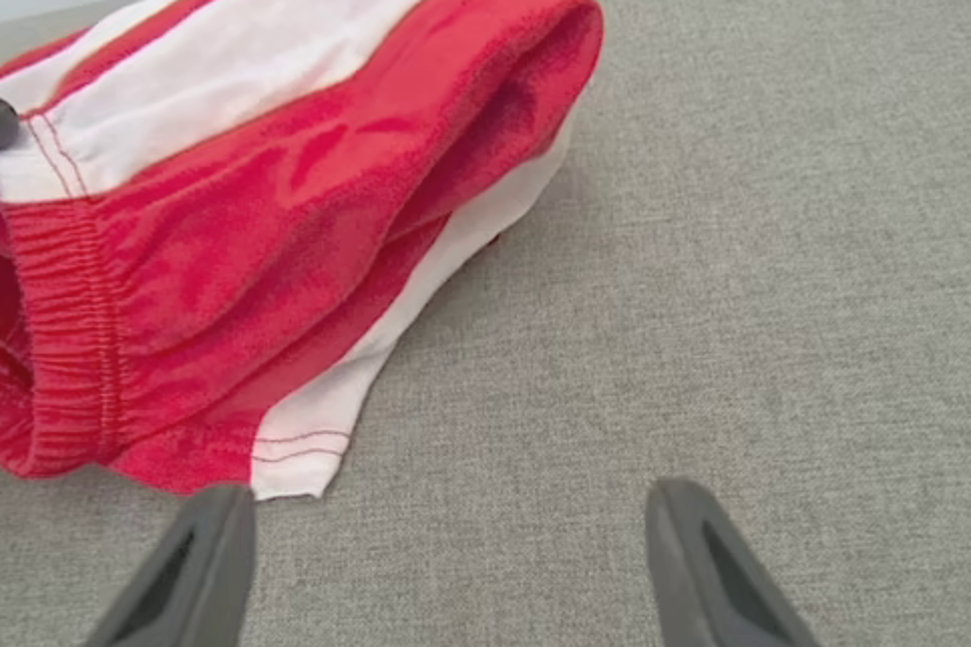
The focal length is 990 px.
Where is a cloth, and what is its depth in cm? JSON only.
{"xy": [139, 284], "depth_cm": 21.2}
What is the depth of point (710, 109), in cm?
28.8
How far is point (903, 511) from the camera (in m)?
0.202
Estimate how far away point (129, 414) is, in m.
0.220
